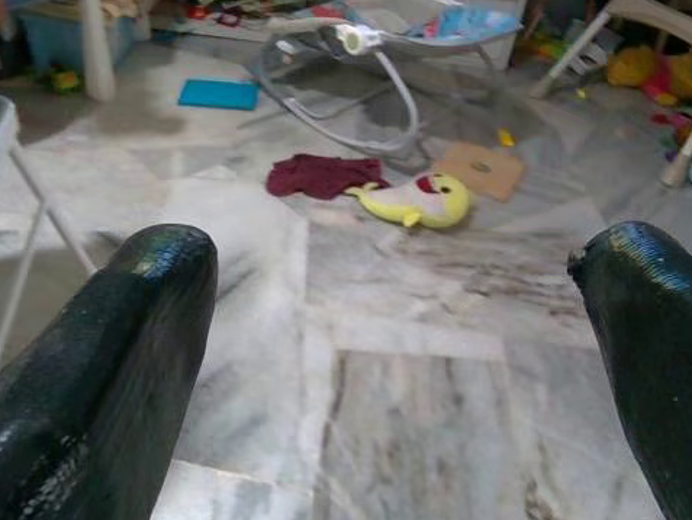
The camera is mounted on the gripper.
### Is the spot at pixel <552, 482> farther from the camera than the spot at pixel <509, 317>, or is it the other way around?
the spot at pixel <509, 317>

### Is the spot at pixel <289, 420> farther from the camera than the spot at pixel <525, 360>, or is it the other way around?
the spot at pixel <525, 360>

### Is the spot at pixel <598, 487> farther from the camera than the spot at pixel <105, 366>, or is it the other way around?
the spot at pixel <598, 487>

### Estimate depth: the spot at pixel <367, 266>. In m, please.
1.198 metres

